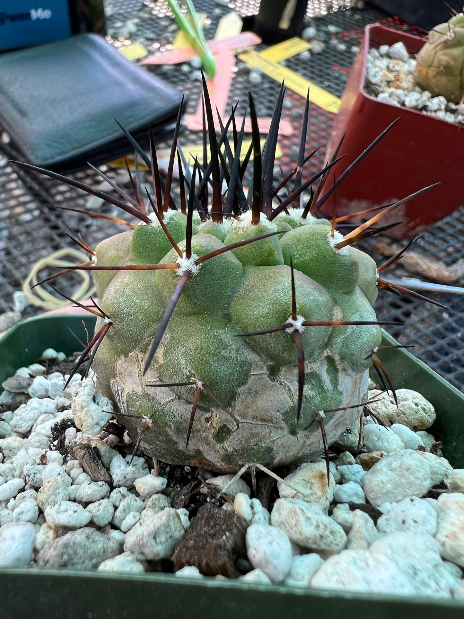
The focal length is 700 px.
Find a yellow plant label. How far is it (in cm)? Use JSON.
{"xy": [292, 81], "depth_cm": 31.2}
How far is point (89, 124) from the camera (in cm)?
24.5
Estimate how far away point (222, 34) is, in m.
0.351
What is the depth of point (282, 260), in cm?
11.1
